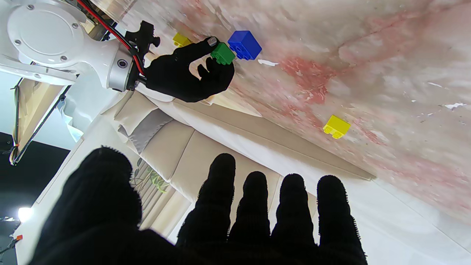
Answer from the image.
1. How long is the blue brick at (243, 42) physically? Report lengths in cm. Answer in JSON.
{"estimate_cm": 4.2}
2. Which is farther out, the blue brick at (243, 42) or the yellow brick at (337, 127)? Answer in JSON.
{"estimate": "yellow brick"}
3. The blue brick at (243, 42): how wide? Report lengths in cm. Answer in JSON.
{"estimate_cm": 2.9}
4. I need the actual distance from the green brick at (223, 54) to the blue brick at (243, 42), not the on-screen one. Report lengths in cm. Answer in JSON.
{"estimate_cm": 6.8}
